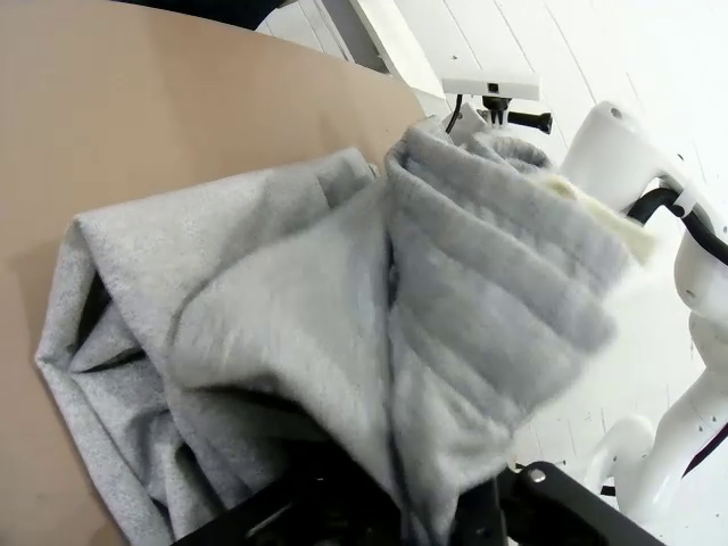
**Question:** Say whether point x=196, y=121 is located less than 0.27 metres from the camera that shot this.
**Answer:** Yes

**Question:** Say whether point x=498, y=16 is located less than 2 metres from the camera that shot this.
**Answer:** Yes

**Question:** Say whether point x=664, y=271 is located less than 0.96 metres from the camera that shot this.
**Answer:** No

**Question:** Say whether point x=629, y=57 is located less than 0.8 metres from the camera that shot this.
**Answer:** No

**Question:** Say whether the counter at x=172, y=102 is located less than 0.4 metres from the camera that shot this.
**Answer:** Yes

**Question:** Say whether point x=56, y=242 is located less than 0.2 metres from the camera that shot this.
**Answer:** Yes

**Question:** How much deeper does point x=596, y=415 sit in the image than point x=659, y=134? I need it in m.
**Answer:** 0.5 metres

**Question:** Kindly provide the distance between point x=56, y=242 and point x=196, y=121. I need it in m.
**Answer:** 0.1 metres

